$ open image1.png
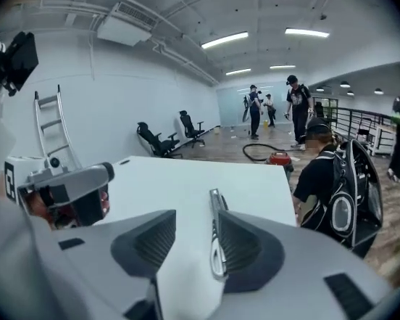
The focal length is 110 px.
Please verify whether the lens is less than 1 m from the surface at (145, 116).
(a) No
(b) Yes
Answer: (a)
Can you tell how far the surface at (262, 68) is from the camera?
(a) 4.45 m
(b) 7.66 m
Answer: (a)
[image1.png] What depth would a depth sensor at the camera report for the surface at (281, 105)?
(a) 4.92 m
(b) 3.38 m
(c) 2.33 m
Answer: (a)
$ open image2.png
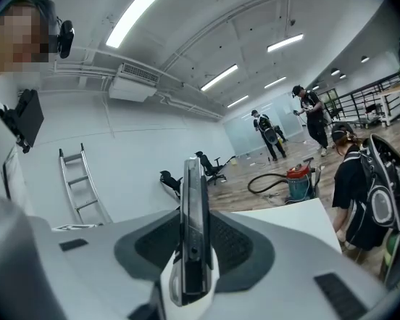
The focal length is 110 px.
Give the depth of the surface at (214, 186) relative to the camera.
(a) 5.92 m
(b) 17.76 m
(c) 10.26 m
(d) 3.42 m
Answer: (d)
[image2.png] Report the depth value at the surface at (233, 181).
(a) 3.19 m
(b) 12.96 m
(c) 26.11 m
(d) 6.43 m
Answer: (a)
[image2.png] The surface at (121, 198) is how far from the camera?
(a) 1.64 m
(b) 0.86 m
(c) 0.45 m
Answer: (a)
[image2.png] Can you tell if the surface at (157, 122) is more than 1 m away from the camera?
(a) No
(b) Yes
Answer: (b)
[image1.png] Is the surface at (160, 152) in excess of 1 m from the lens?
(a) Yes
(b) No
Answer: (a)
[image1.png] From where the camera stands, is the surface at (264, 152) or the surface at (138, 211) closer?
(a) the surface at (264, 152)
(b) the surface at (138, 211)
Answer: (b)
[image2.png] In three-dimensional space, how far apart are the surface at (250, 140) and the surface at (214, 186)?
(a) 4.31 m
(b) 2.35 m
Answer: (a)
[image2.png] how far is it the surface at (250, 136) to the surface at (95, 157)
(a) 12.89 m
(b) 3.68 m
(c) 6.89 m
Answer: (c)
